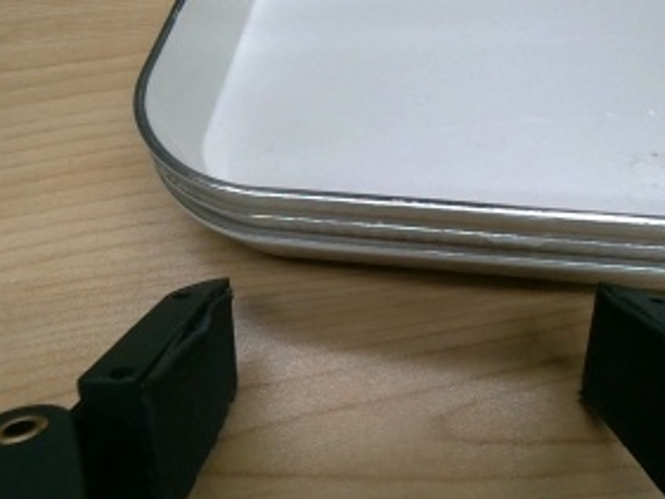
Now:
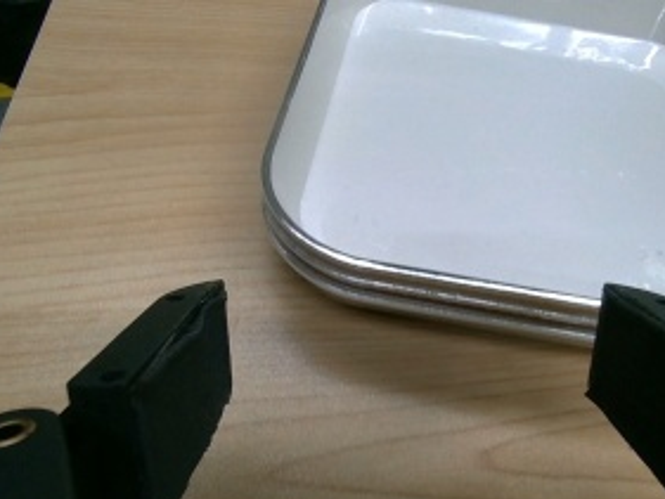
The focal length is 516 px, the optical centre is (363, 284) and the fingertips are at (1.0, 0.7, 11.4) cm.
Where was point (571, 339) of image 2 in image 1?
[545, 271]
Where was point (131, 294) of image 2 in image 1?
[19, 264]
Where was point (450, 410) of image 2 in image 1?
[396, 370]
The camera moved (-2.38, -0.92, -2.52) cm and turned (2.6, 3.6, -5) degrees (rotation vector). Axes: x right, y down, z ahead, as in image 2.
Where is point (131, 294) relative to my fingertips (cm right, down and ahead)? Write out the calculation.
Match in image 1: (19, 264)
Lens distortion: small
With the camera's turn undone = (19, 264) rotated by (-2.6, -3.6, 5) degrees = (-27, 254)
Parallax in x = -27 − 131 = -158 px
Pixels from centre = -27 − 363 = -390 px
Depth = (focal length × move right − pixels from centre × move ahead) ÷ parallax = (516 × (-2.38) − (-390) × (-2.52)) ÷ (-158) = (-1228.08 − 982.8) ÷ (-158) = -2210.88 ÷ (-158) = 14.0 cm
Right of the camera = (x − centre x) × depth ÷ focal length = (131 − 363) × 14.0 ÷ 516 = -6.3 cm
Down from the camera = (y − centre y) × depth ÷ focal length = (294 − 284) × 14.0 ÷ 516 = 0.3 cm
From the fingertips = (right, down, depth) − fingertips = (-6.3, 0.3, 14.0) − (1.0, 0.7, 11.4) = (-7.3, -0.4, 2.6) cm
Between the fingers? no
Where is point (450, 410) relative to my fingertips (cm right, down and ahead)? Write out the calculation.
Match in image 1: (396, 370)
Lens distortion: small
With the camera's turn undone = (396, 370) rotated by (-2.6, -3.6, 5) degrees = (355, 395)
Parallax in x = 355 − 450 = -95 px
Pixels from centre = 355 − 363 = -8 px
Depth = (focal length × move right − pixels from centre × move ahead) ÷ parallax = (516 × (-2.38) − (-8) × (-2.52)) ÷ (-95) = (-1228.08 − 20.16) ÷ (-95) = -1248.24 ÷ (-95) = 13.1 cm
Right of the camera = (x − centre x) × depth ÷ focal length = (450 − 363) × 13.1 ÷ 516 = 2.2 cm
Down from the camera = (y − centre y) × depth ÷ focal length = (410 − 284) × 13.1 ÷ 516 = 3.2 cm
From the fingertips = (right, down, depth) − fingertips = (2.2, 3.2, 13.1) − (1.0, 0.7, 11.4) = (1.2, 2.5, 1.7) cm
Between the fingers? no
